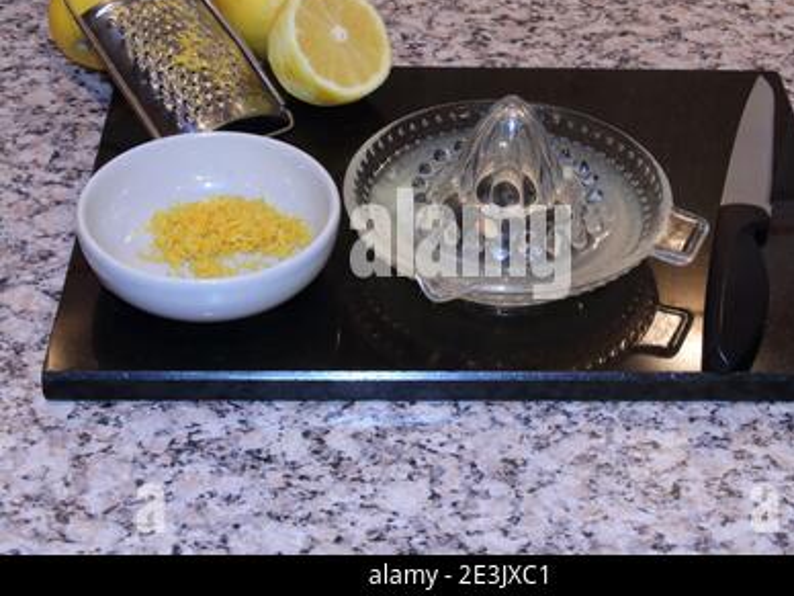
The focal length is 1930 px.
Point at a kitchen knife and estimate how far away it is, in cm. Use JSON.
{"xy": [741, 242], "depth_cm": 95.4}
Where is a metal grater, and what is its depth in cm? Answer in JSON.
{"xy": [183, 64], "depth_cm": 104.0}
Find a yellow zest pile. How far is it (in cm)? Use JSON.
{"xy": [224, 236], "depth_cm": 92.9}
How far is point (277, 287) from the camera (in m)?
0.885
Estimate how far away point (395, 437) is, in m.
0.875
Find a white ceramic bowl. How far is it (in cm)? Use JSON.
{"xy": [199, 181], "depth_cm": 97.4}
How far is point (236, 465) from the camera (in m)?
0.860
